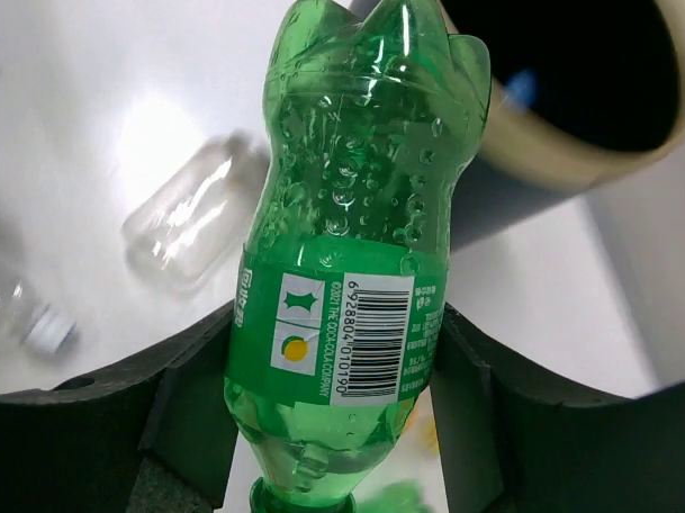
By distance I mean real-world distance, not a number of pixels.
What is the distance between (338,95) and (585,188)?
0.217 meters

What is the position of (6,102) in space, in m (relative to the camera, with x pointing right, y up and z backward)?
(-0.282, 0.129, -0.374)

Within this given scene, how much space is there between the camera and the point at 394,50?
0.096m

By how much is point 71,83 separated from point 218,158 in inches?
5.52

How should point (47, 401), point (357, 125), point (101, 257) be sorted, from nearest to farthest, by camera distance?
point (47, 401), point (357, 125), point (101, 257)

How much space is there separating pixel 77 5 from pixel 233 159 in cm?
20.1

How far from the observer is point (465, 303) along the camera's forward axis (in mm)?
478

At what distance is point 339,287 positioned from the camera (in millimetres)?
95

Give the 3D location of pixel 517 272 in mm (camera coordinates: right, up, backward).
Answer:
(206, -19, -511)

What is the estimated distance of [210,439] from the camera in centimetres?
10.7

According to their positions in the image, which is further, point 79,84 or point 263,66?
point 263,66

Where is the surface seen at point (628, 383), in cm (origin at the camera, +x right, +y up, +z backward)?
(35.2, -15.6, -52.9)

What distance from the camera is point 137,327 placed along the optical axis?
1.211 feet

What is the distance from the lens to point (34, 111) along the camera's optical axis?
1.244 feet

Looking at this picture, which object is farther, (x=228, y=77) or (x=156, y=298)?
(x=228, y=77)

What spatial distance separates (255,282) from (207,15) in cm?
45.0

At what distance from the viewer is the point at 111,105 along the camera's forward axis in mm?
402

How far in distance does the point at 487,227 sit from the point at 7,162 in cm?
39.3

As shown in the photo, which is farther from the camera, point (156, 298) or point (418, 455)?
point (418, 455)

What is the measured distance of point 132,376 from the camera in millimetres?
82

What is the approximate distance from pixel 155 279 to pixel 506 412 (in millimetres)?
366

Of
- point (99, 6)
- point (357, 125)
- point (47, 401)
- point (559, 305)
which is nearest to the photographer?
point (47, 401)

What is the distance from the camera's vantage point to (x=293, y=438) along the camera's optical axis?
10.1 centimetres
